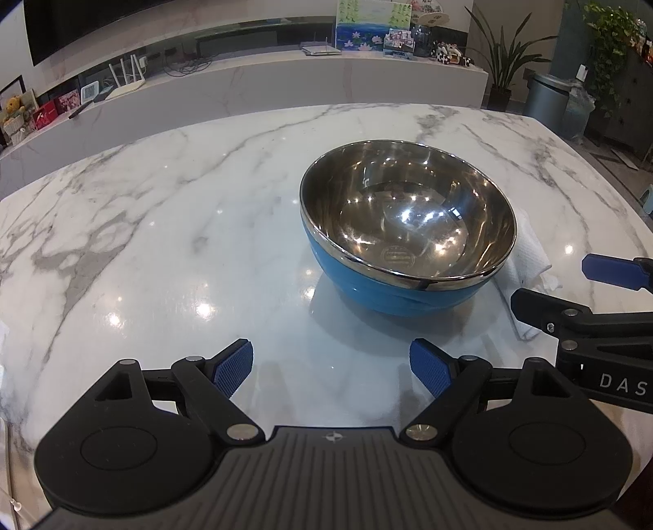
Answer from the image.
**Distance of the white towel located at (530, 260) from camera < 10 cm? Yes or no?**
No

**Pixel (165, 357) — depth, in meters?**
That's 0.175 m.

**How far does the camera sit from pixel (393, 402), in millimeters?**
Roughly 163 mm from the viewpoint.

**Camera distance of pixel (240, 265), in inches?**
Approximately 8.8 in.

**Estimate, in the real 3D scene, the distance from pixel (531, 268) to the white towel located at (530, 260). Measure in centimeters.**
Around 0.6 cm, point to point.

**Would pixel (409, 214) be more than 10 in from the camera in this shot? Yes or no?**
No

